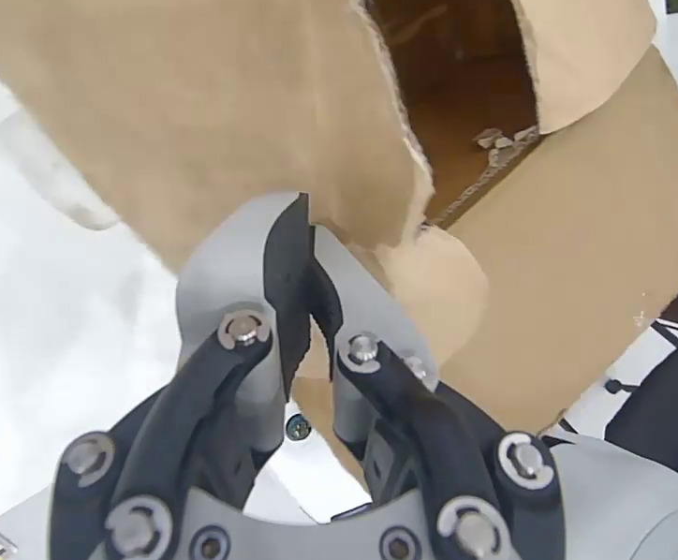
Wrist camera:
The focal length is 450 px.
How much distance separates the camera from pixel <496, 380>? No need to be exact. 0.24 meters.
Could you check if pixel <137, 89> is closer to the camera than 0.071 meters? No.
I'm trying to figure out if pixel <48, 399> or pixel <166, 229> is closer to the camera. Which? Pixel <166, 229>.
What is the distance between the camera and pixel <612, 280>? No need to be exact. 0.26 meters.
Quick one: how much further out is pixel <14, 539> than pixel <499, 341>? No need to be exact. 0.72 meters.
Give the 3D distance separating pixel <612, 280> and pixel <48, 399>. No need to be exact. 0.39 meters.
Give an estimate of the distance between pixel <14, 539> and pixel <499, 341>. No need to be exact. 1.21 meters.
